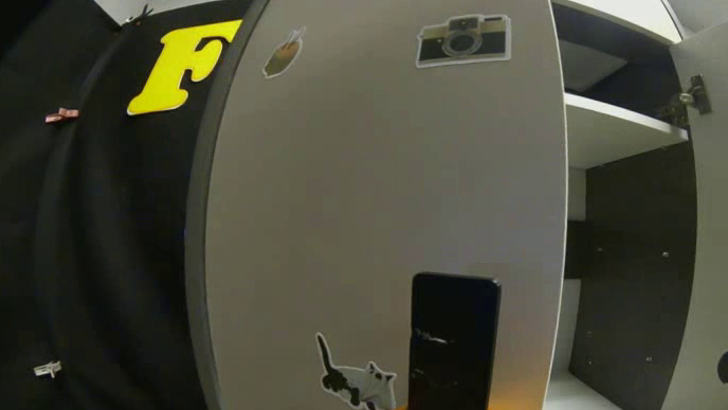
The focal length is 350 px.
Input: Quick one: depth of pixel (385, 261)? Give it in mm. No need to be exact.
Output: 148
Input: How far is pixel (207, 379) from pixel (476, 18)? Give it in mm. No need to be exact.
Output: 295
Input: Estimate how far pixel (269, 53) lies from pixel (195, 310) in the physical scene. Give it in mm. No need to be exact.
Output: 190
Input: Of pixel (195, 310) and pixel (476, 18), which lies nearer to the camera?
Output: pixel (476, 18)
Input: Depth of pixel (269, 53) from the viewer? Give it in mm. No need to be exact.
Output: 201
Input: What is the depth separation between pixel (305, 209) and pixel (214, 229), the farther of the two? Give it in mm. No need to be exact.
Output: 26
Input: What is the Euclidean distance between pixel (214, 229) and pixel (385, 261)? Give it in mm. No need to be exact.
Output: 113
